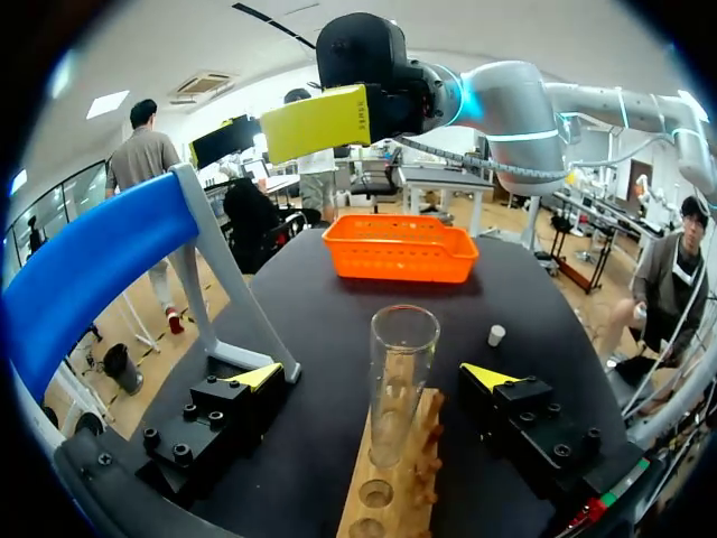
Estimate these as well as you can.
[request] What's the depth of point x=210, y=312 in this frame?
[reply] 157.2 centimetres
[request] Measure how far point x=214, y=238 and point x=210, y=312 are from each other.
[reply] 181.0 centimetres
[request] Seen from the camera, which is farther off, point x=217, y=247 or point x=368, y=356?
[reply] Point x=368, y=356
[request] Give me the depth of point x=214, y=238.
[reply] 18.3 centimetres
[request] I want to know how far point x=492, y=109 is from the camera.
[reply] 19.4 centimetres
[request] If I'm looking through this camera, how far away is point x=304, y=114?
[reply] 6.7 centimetres
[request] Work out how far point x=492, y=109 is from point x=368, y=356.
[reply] 35.6 centimetres
